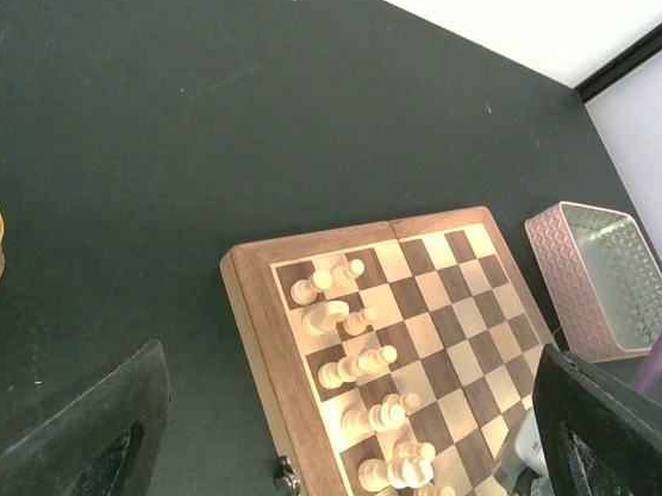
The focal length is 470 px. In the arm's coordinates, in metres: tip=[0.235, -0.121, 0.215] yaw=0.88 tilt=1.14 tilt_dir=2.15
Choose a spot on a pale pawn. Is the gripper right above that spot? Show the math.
Pale pawn: pixel (320, 320)
Going straight down, the gripper lands at: (139, 466)
Offset right in the image ≈ 0.077 m
Offset up in the image ≈ 0.083 m
Image right, in the arm's axes = (cos(yaw), sin(yaw)) = (cos(0.88), sin(0.88)) = (0.637, 0.771)
Image up, in the arm's axes = (-sin(yaw), cos(yaw)) = (-0.771, 0.637)
Move = offset right × image right + offset up × image up = 0.077 × (0.637, 0.771) + 0.083 × (-0.771, 0.637) = (-0.015, 0.112) m
New position = tip + move = (0.235, -0.121) + (-0.015, 0.112) = (0.220, -0.009) m
Length of the move = √((-0.015)² + 0.112²) = 0.113 m
Lined up (within 0.02 m)? 0.113 ≥ 0.02, so no
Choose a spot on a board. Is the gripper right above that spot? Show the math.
Board: pixel (463, 324)
Going straight down, the gripper lands at: (139, 466)
Offset right in the image ≈ 0.221 m
Offset up in the image ≈ 0.118 m
Image right, in the arm's axes = (cos(yaw), sin(yaw)) = (cos(0.88), sin(0.88)) = (0.637, 0.771)
Image up, in the arm's axes = (-sin(yaw), cos(yaw)) = (-0.771, 0.637)
Move = offset right × image right + offset up × image up = 0.221 × (0.637, 0.771) + 0.118 × (-0.771, 0.637) = (0.050, 0.246) m
New position = tip + move = (0.235, -0.121) + (0.050, 0.246) = (0.285, 0.125) m
Length of the move = √(0.050² + 0.246²) = 0.251 m
Lined up (within 0.02 m)? 0.251 ≥ 0.02, so no
